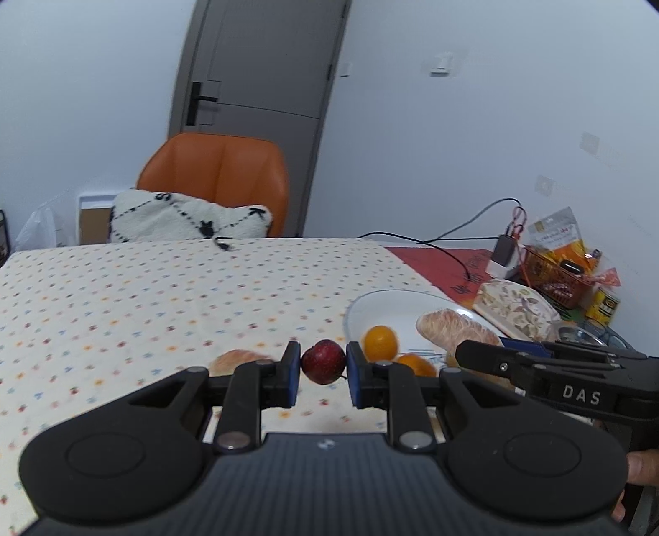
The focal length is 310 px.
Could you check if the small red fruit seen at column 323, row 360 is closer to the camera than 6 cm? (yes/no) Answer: no
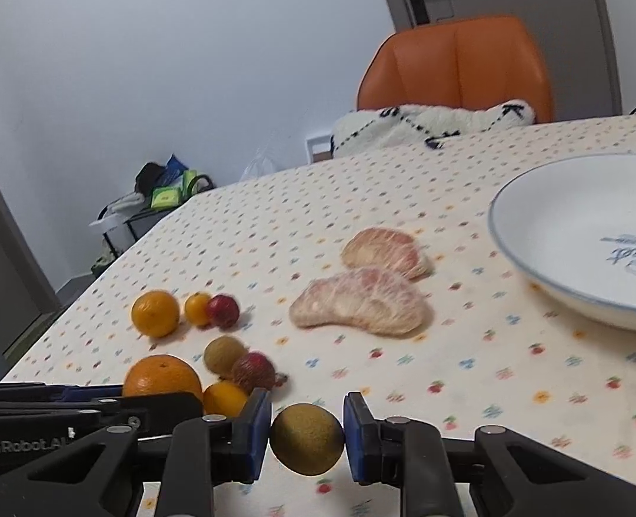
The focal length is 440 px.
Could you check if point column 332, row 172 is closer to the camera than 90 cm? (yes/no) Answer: yes
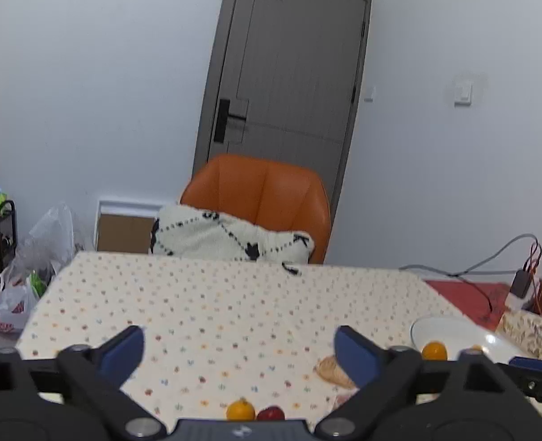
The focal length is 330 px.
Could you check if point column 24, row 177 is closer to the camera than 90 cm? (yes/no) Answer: no
